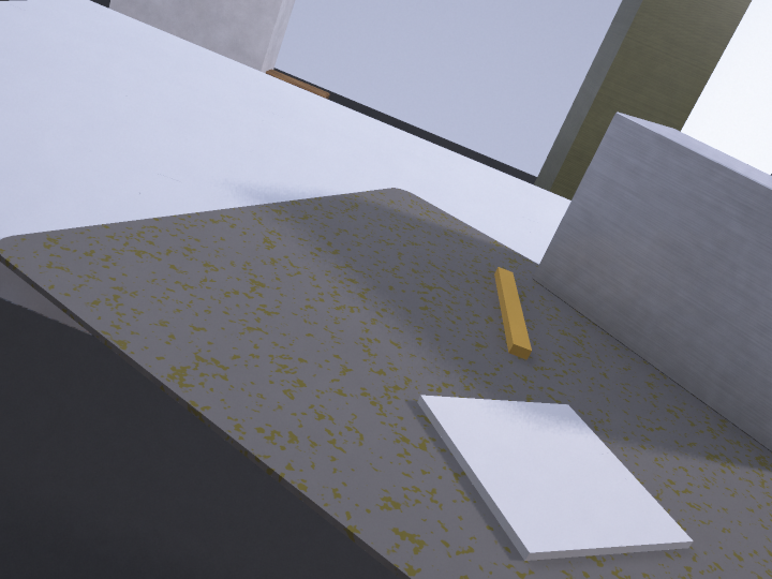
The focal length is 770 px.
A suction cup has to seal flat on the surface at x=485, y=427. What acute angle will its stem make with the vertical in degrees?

0 deg

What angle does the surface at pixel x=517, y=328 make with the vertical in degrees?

90 deg

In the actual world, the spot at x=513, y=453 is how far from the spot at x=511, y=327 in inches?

5 inches

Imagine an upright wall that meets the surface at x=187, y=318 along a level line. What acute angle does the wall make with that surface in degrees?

90 deg

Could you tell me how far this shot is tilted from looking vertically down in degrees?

67 deg

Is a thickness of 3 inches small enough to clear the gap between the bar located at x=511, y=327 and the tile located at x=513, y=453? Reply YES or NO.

NO

